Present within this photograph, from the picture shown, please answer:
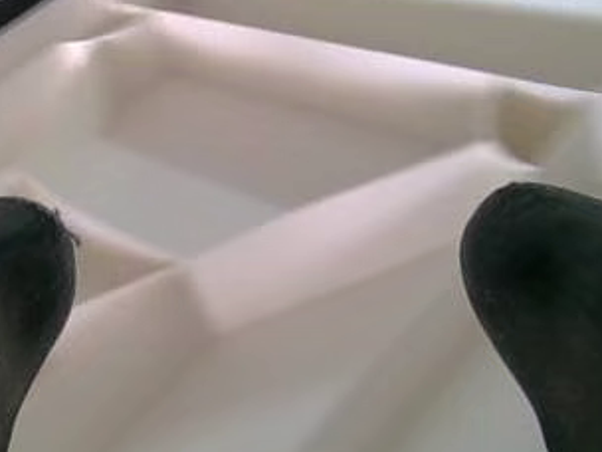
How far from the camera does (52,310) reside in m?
0.091

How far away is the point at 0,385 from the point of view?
7.5cm

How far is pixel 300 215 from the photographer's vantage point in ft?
0.925

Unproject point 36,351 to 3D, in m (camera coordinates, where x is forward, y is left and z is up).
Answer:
(0.089, 0.030, -0.014)

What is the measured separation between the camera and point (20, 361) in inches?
3.24

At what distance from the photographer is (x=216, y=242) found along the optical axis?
11.90 inches

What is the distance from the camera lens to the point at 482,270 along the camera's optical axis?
10.1 centimetres

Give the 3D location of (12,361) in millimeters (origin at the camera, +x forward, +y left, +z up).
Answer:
(79, 29, -14)

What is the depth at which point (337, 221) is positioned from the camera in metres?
0.276

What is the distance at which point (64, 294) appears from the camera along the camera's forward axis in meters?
0.095

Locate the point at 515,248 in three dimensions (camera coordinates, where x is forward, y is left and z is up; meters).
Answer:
(0.094, -0.024, -0.002)

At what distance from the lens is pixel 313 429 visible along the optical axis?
0.227 m
